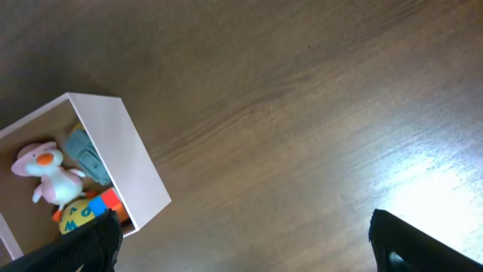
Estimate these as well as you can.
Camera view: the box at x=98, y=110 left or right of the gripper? Left
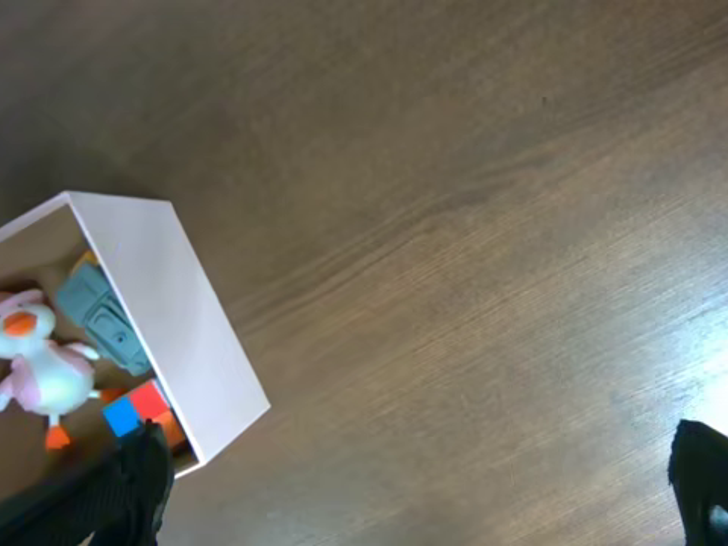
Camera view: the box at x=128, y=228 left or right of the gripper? Left
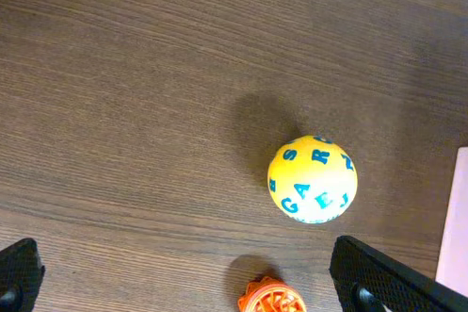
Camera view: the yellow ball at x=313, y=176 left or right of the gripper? Right
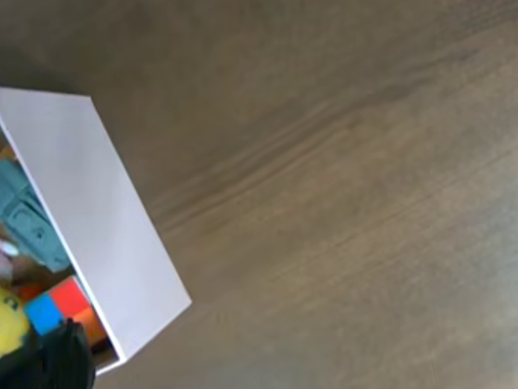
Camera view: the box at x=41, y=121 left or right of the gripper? Left
